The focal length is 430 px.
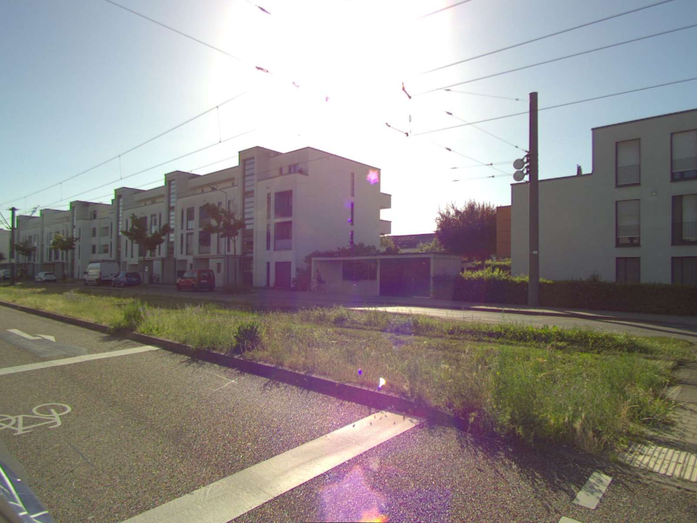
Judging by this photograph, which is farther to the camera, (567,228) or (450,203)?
(450,203)

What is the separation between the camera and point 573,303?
1959cm

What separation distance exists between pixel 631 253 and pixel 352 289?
19.4m

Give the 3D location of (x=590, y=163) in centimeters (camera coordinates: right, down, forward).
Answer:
(1247, -492, 2240)

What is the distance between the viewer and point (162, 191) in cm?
5701

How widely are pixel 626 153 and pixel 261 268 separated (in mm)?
29557

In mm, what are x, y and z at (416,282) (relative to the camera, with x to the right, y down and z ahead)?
(3982, 1176, 25350)

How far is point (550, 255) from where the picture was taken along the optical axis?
78.4ft

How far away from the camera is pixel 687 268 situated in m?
20.1

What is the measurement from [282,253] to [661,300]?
28213 mm

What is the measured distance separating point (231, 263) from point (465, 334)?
32166 millimetres

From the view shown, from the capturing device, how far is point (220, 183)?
48.2 m

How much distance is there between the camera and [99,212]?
236 ft

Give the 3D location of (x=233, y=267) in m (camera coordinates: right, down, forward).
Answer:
(-10.38, 0.53, 39.27)

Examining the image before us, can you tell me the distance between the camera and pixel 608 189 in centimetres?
2210

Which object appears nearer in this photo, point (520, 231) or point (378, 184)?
point (520, 231)

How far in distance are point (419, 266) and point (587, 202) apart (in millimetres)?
9355

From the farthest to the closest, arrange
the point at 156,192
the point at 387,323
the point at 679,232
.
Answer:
the point at 156,192 → the point at 679,232 → the point at 387,323

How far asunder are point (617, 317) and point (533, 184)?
726 centimetres

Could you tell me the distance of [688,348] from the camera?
8.14 m

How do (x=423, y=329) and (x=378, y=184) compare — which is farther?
(x=378, y=184)

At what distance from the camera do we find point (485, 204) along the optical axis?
106ft

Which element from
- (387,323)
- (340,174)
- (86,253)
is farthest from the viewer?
(86,253)
